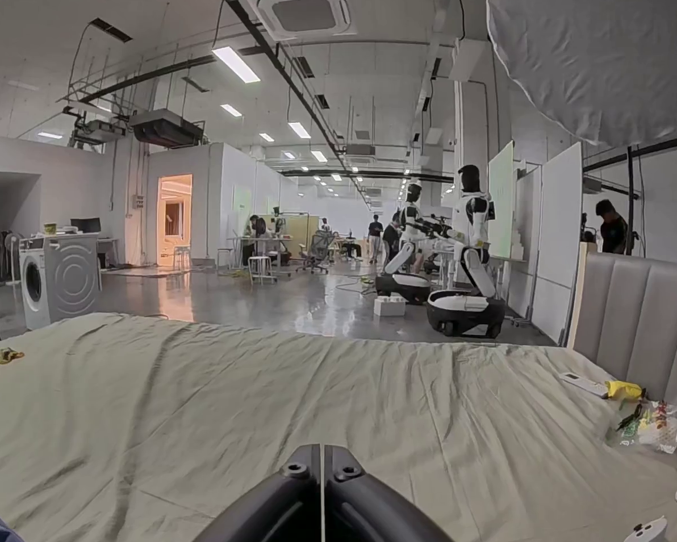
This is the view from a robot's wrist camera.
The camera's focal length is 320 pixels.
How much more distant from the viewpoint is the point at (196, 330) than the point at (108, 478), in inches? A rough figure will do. 28
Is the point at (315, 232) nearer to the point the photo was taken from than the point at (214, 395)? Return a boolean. False
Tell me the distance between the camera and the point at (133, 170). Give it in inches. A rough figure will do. 257
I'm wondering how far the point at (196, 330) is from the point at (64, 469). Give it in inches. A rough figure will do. 29
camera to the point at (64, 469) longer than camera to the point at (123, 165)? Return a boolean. False
